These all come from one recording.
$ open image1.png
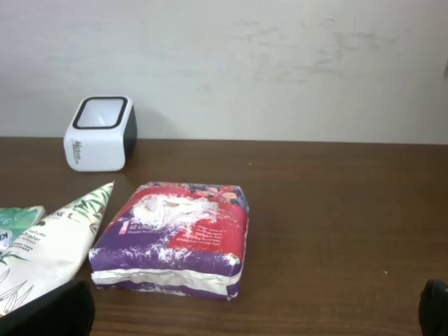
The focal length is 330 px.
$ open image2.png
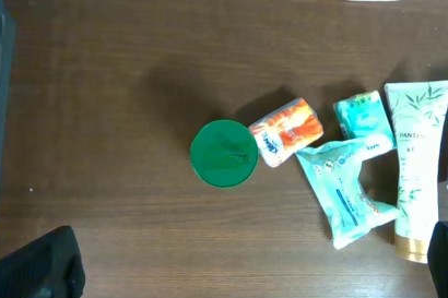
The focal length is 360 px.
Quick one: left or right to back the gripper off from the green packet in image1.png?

Right.

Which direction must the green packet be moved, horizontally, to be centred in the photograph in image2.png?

Left.

